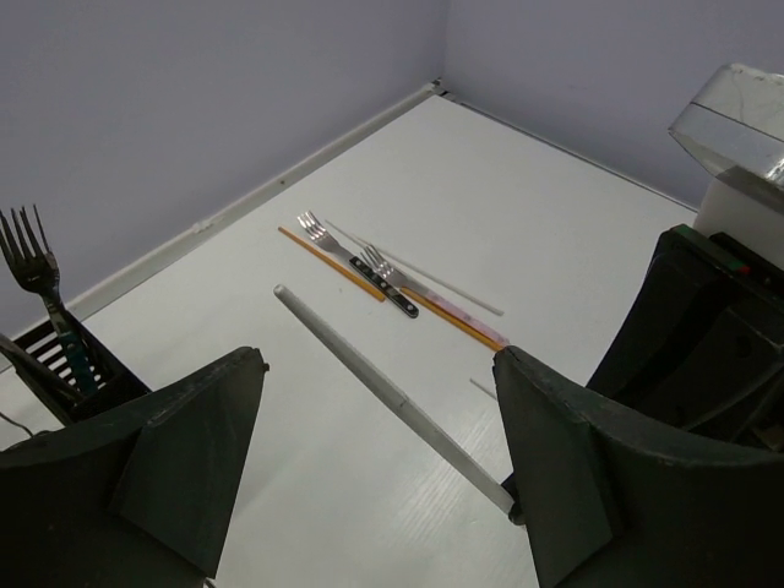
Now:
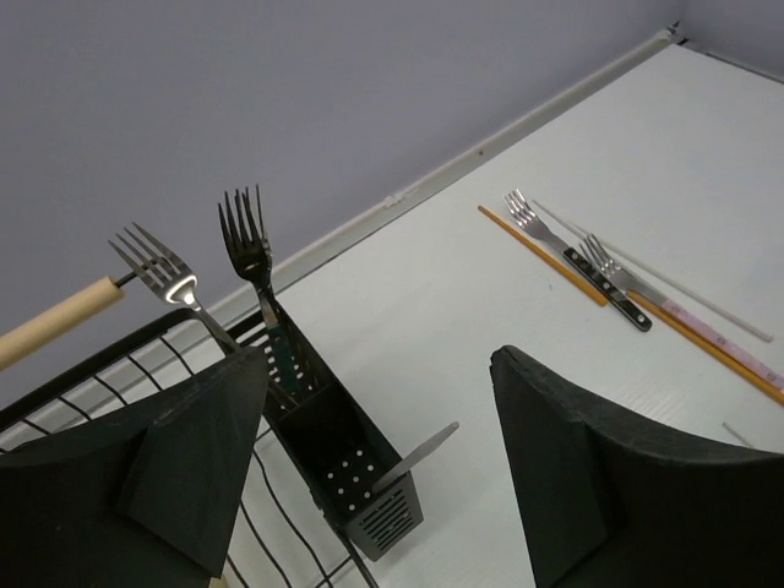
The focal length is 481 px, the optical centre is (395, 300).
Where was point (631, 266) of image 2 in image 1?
[402, 267]
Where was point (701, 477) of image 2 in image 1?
on the gripper
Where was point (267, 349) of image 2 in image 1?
[63, 358]
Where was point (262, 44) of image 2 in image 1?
[42, 82]
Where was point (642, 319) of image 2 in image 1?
[411, 307]
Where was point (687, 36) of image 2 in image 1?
[447, 88]
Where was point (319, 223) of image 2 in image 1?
[125, 250]
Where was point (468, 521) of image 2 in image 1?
[273, 490]
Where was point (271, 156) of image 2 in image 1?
[64, 186]
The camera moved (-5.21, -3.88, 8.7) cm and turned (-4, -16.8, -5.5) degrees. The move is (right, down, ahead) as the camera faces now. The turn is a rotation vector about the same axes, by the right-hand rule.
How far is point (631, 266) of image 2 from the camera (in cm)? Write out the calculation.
In image 1: (402, 267)
Lens distortion: small
Corrected for the turn = (402, 267) rotated by (4, 16.8, 5.5) degrees = (553, 238)
Disparity in x = 553 − 631 = -78 px
Pixels from centre = 553 − 395 = 158 px
Depth = (focal length × move right − pixels from centre × move ahead) / disparity = (481 × (-5.21) − 158 × 8.7) / (-78) = (-2506.01 − 1374.6) / (-78) = -3880.61 / (-78) = 49.8 cm
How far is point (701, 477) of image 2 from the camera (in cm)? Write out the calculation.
In image 1: it moves with the camera, so can't triangulate
Depth ≈ 4.8 cm
